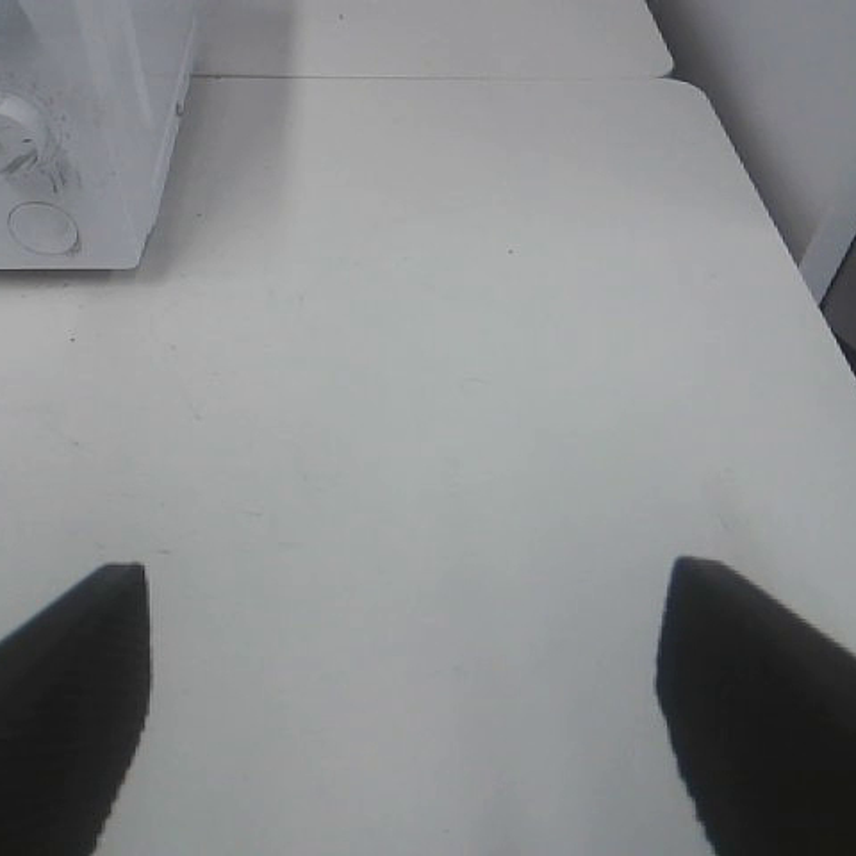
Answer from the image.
**Are the gripper's fingertips right or left of the round button at (43, 227) from this viewpoint?
(A) right
(B) left**
A

**would sliding the gripper to the right take it further from the power knob at (4, 125)?
(A) No
(B) Yes**
B

**Hey, if I nudge the gripper 210 mm forward, are the fingertips going to end up short of the round button at (43, 227)?
(A) No
(B) Yes**
B

